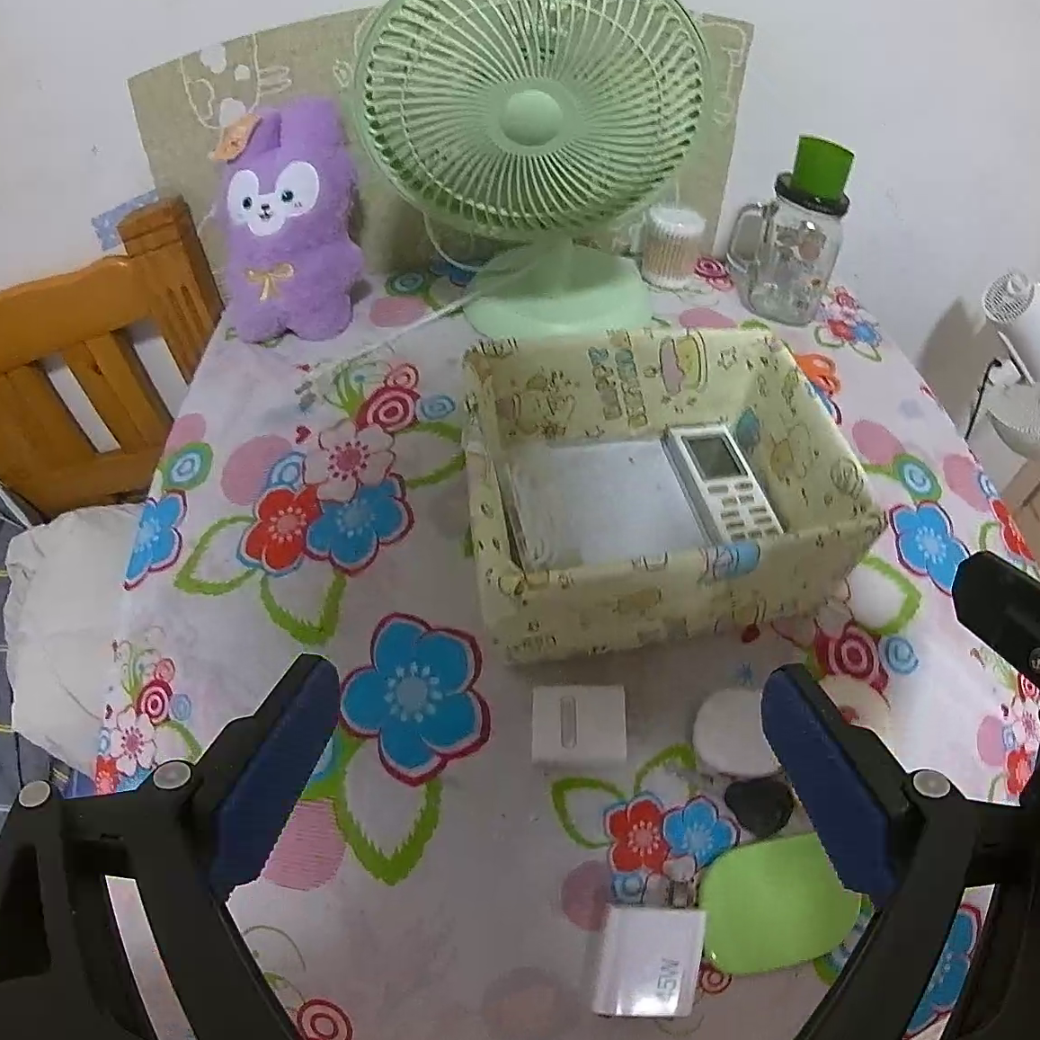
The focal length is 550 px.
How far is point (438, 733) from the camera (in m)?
0.27
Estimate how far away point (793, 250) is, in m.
0.43
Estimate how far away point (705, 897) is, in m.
0.21
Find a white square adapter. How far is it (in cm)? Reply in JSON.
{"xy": [574, 723], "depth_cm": 25.1}
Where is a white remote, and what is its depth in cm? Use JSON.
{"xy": [724, 482], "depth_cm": 33.4}
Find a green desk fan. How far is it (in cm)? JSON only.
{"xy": [531, 120], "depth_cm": 25.0}
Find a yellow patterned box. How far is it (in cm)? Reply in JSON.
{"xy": [677, 589], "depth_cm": 22.8}
